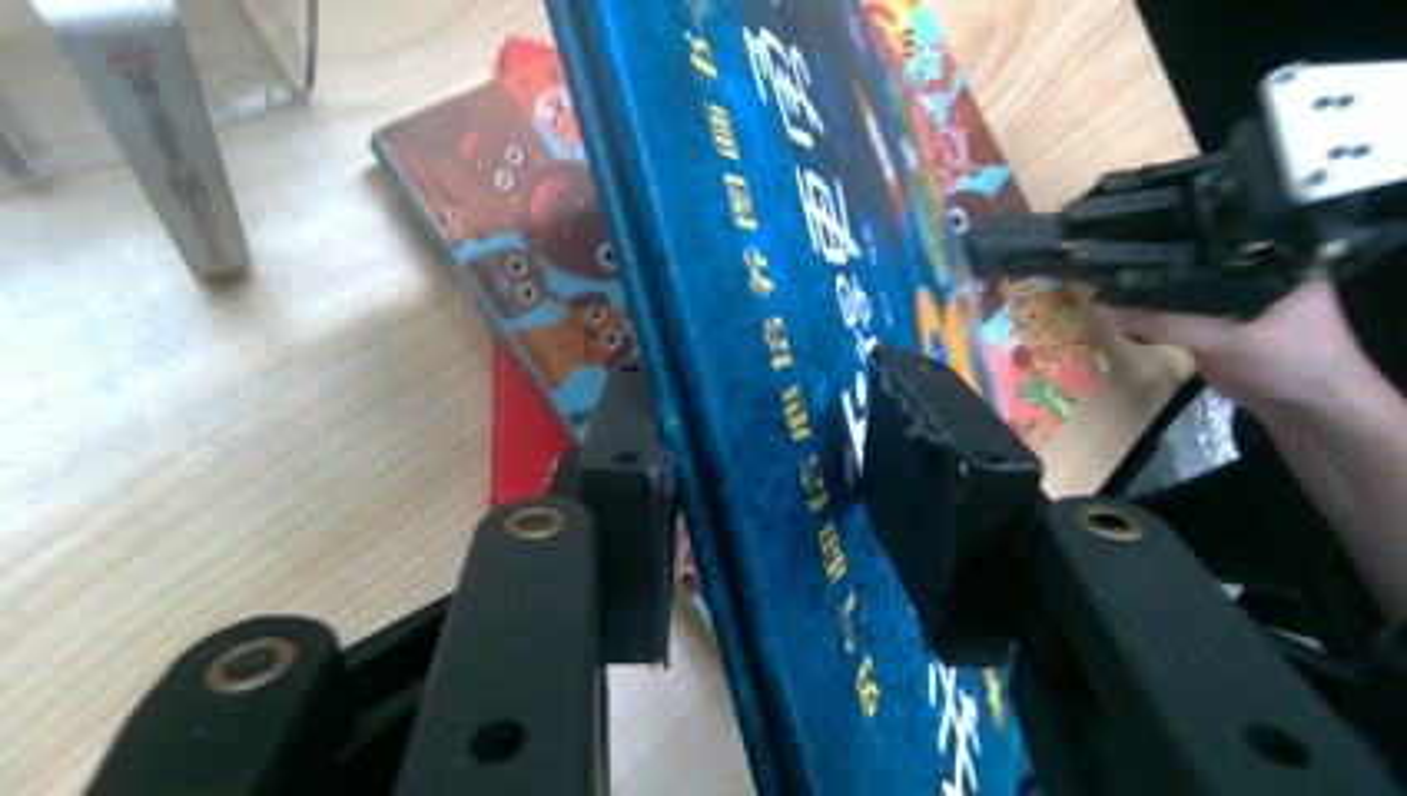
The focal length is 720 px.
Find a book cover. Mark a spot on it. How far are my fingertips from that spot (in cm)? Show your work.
Where the fingertips would meet: pixel (767, 410), depth: about 11.2 cm
Book cover: pixel (482, 157), depth: about 23.8 cm
Forward = object depth - fingertip depth = 23.8 - 11.2 = 12.6 cm
Right of the fingertips: about -8.3 cm
Down from the fingertips: about -8.2 cm
Straight-line distance = sqrt(forward^2 + right^2 + down^2) = sqrt(12.6^2 + (-8.3)^2 + (-8.2)^2) = 17.2 cm
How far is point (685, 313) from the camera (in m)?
0.08
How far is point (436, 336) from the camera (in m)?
0.24
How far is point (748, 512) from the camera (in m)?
0.08
